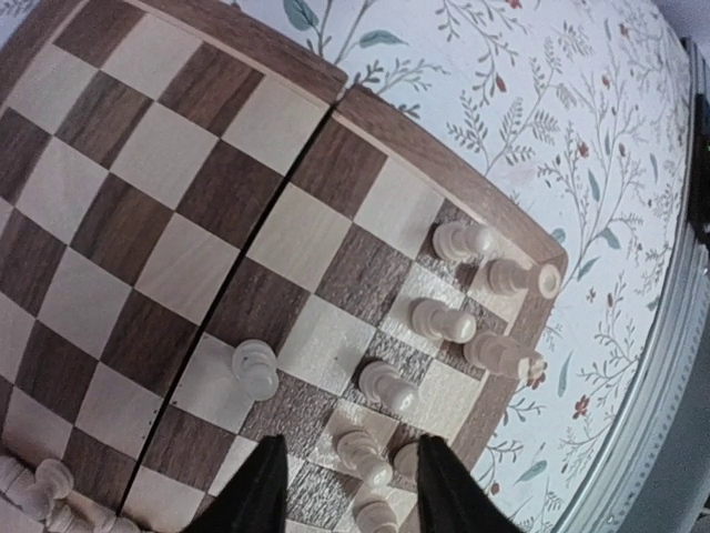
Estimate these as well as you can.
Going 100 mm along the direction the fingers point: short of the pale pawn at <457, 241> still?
No
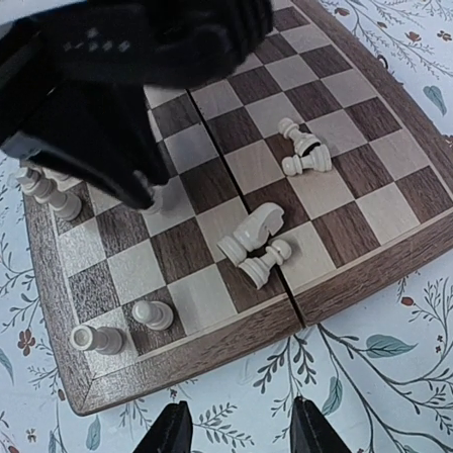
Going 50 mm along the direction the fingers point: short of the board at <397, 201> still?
Yes
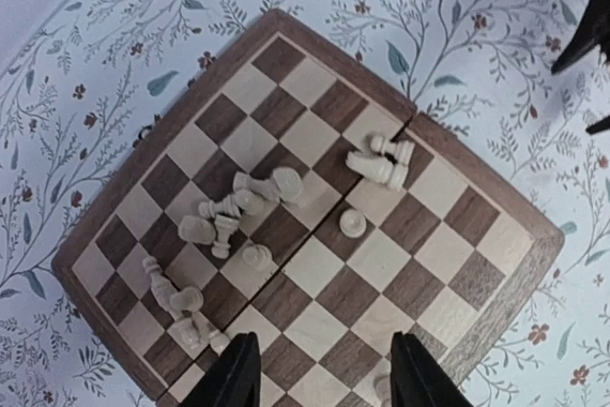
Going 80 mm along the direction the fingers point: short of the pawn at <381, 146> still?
Yes
